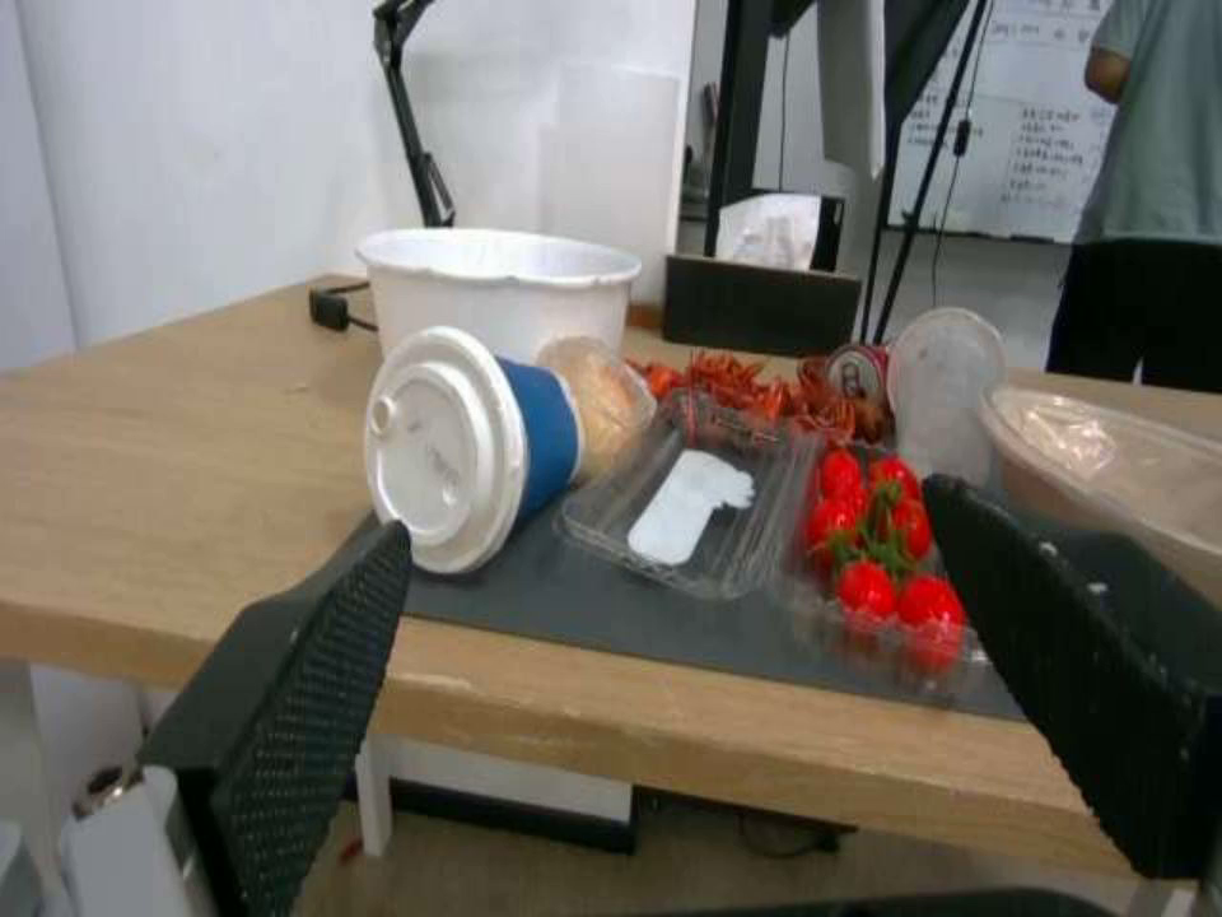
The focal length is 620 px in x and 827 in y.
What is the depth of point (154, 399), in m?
0.448
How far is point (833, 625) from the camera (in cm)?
25.4
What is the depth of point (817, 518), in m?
0.334
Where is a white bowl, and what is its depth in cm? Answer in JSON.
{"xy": [495, 288], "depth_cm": 39.8}
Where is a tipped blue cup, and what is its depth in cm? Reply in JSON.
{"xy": [477, 440], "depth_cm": 27.0}
